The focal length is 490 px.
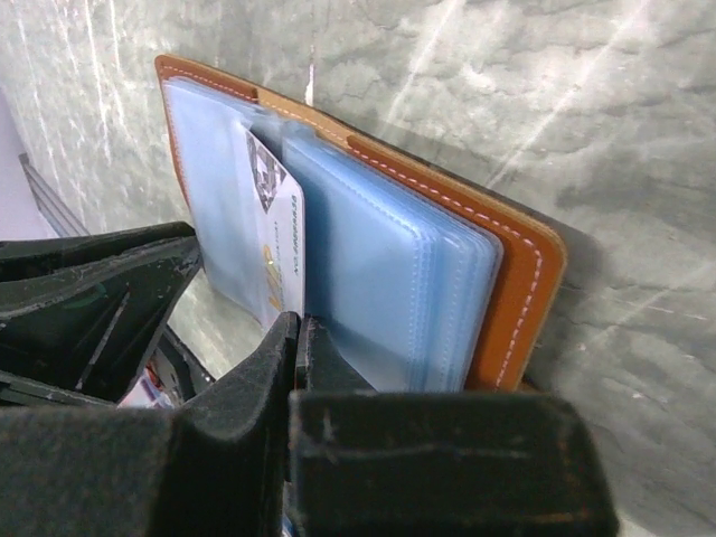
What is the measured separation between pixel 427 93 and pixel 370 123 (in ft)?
0.06

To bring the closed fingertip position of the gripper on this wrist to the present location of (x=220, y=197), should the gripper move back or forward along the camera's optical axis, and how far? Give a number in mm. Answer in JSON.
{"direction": "forward", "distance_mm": 25}

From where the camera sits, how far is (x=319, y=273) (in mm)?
139

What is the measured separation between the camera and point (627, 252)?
0.09 metres

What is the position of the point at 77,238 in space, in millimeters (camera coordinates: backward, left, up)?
(-194, 118, 12)

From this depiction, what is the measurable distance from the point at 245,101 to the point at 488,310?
95 millimetres

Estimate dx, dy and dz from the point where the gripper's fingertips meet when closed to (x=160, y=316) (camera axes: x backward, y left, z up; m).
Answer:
(-0.061, 0.071, -0.003)

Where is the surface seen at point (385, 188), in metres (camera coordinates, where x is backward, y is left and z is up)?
(-0.109, -0.006, 0.018)

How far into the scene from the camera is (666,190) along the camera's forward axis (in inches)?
3.12

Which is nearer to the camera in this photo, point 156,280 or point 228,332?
point 156,280

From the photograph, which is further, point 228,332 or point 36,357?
point 228,332

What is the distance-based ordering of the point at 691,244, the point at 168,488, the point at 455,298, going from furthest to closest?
the point at 455,298 > the point at 691,244 > the point at 168,488

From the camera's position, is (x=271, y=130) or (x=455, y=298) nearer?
(x=455, y=298)

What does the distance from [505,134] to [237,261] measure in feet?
0.39

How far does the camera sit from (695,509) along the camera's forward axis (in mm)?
98

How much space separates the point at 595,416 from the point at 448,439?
3.50 inches

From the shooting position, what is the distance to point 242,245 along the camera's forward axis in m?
0.18

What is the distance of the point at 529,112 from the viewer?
0.294ft

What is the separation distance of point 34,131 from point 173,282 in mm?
347

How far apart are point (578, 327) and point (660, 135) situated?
4.0 centimetres

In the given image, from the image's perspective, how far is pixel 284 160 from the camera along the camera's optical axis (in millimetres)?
131

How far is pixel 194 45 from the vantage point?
16.4 centimetres

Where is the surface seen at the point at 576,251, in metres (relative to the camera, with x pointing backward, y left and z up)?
(-0.094, -0.041, 0.003)

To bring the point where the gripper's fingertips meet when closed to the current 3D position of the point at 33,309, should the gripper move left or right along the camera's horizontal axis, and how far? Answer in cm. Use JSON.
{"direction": "left", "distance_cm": 9.4}

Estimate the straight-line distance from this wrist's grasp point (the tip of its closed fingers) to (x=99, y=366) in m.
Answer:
0.10

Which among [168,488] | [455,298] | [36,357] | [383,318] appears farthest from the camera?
[36,357]

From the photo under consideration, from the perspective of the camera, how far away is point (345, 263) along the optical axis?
126mm
